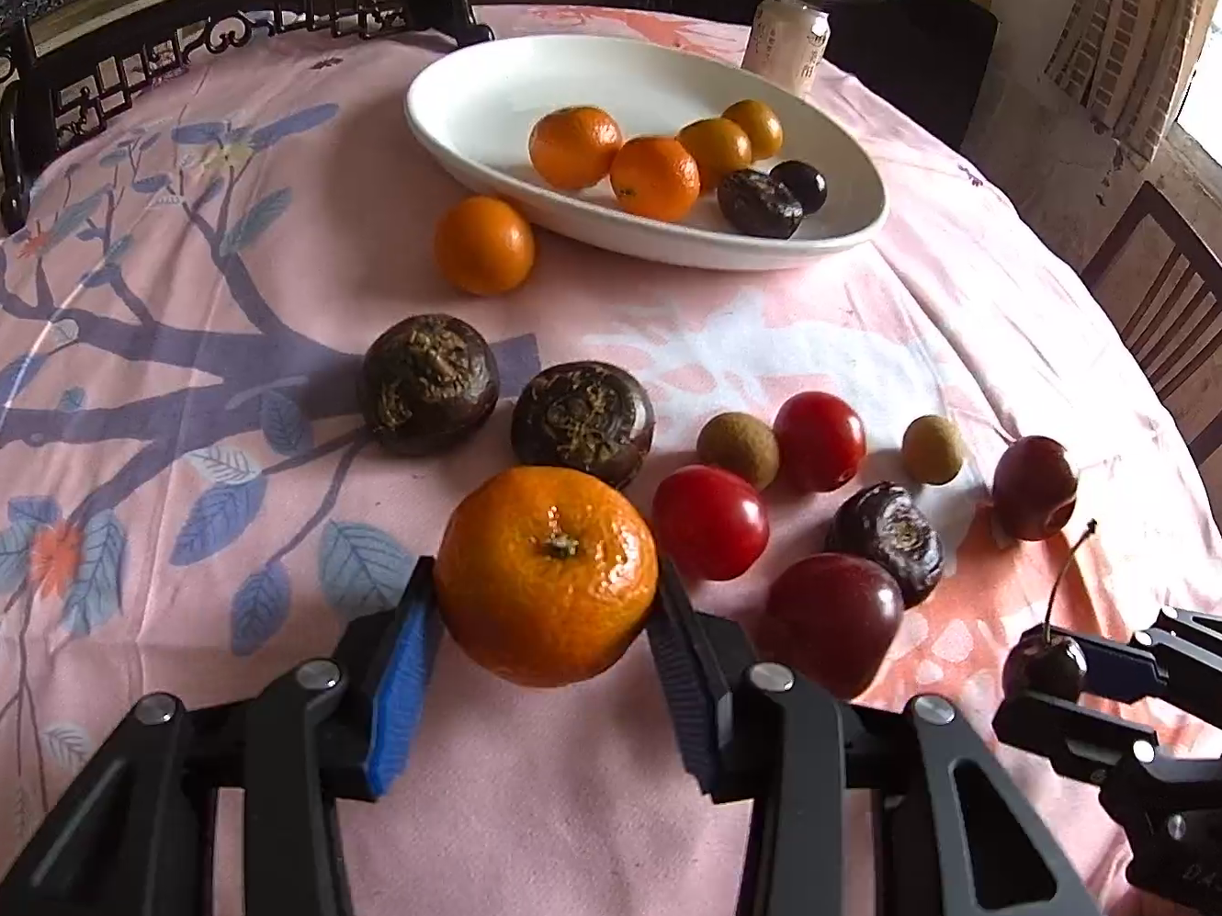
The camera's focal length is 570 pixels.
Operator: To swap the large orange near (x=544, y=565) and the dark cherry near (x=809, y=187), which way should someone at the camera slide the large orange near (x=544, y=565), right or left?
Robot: right
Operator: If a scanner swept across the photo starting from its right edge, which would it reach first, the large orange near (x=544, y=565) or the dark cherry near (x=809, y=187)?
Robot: the dark cherry
